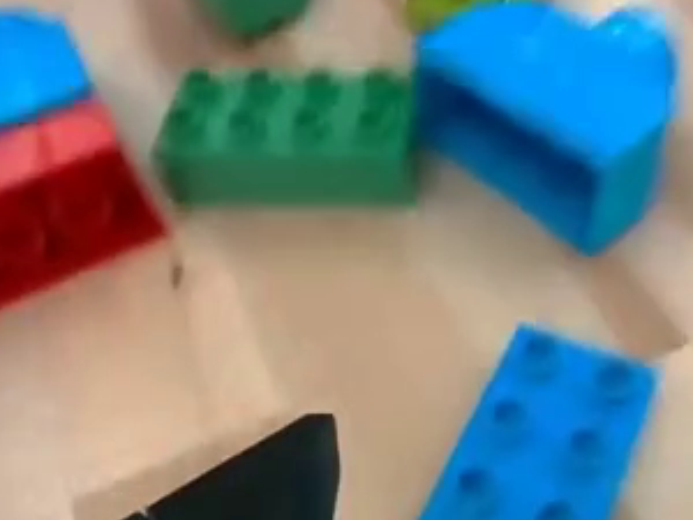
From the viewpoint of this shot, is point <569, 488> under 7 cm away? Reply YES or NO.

NO

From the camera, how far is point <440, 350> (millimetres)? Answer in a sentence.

The z-distance from the camera to point <440, 350> is 170 mm.

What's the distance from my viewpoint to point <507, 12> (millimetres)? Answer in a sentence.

From the viewpoint of this photo, point <507, 12> is 198 mm away.

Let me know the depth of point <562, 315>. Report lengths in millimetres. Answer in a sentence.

In camera coordinates, point <562, 315> has a depth of 170 mm.

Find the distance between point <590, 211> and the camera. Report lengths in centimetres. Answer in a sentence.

Point <590, 211> lies at roughly 17 cm from the camera.

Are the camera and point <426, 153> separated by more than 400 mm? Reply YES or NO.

NO

